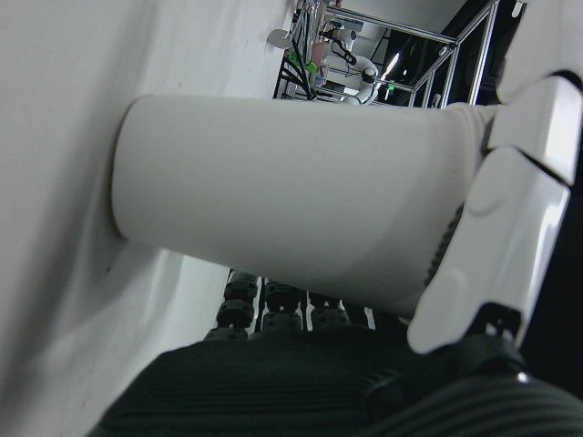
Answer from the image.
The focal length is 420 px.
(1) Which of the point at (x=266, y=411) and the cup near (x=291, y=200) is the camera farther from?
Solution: the cup near (x=291, y=200)
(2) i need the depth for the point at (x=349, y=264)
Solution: 11.3 centimetres
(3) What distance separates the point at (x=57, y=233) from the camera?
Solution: 10.9 centimetres
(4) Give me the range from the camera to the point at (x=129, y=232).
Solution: 13.8 centimetres
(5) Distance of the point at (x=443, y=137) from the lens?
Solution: 10.6 centimetres
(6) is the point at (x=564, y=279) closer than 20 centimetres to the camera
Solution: yes
